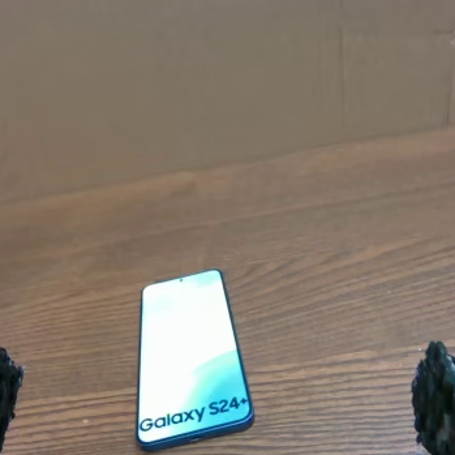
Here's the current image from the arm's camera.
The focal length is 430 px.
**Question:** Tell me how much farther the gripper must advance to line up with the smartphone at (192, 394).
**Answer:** 0.132m.

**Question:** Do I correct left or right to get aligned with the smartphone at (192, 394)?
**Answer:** Left.

